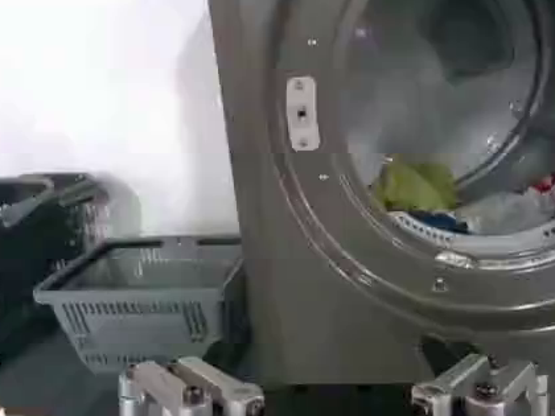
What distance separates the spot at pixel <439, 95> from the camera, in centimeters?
11.5cm.
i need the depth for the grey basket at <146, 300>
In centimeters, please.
9.0cm.
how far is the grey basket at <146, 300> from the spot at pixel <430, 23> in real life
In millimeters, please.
96mm.
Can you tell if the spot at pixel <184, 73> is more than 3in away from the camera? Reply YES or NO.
YES.
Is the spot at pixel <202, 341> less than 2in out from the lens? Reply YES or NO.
NO.
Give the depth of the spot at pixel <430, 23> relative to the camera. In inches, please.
4.3in.
